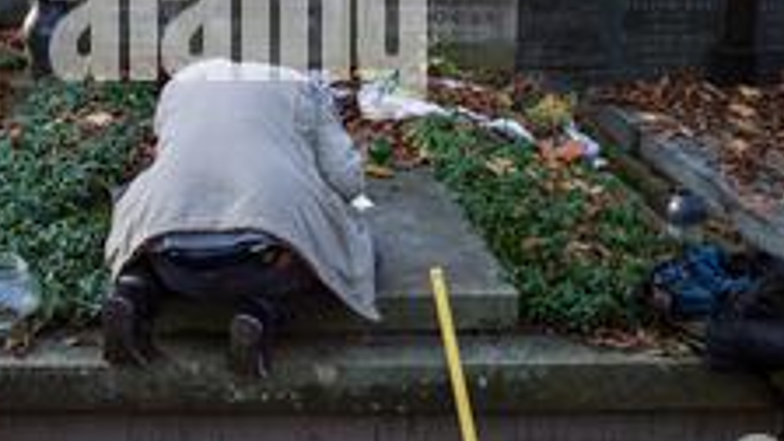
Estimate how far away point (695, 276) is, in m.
4.277
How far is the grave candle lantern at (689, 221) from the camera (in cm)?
499.4
